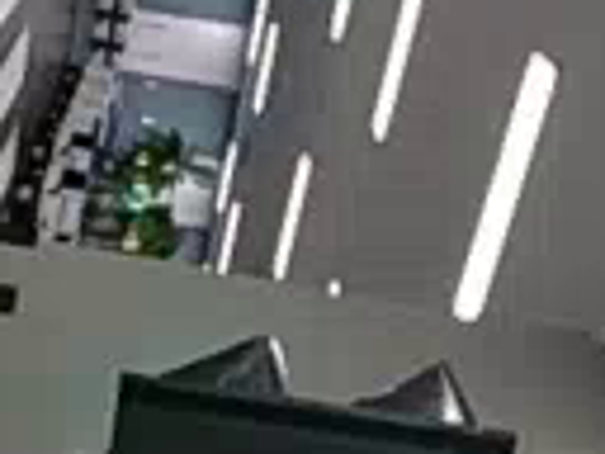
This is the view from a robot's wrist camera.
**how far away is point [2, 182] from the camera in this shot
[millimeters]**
Approximately 8774 millimeters.

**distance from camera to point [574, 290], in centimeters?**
It's roughly 384.4 centimeters from the lens.

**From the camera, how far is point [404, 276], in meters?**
That's 5.876 meters.

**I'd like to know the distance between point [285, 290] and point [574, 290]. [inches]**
About 43.6 inches apart.

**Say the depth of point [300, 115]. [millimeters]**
9947 millimeters or so.

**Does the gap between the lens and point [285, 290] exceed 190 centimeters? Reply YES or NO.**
YES.

